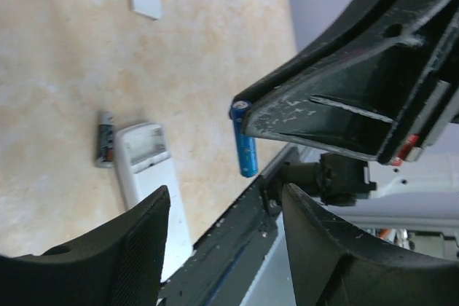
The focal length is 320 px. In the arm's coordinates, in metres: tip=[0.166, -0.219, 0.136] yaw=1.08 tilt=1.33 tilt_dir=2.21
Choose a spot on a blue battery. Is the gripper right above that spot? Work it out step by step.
Blue battery: pixel (245, 143)
Going straight down, the gripper lands at: (65, 198)
Offset right in the picture ≈ 0.007 m
Offset up in the picture ≈ 0.024 m
Picture right, in the arm's axes = (cos(yaw), sin(yaw)) = (cos(1.08), sin(1.08)) = (0.471, 0.882)
Picture up, in the arm's axes = (-sin(yaw), cos(yaw)) = (-0.882, 0.471)
Move = offset right × picture right + offset up × picture up = 0.007 × (0.471, 0.882) + 0.024 × (-0.882, 0.471) = (-0.018, 0.017) m
New position = tip + move = (0.166, -0.219) + (-0.018, 0.017) = (0.148, -0.202) m
Distance to move = √((-0.018)² + 0.017²) = 0.025 m
Lined up (within 0.02 m)? 0.025 ≥ 0.02, so no
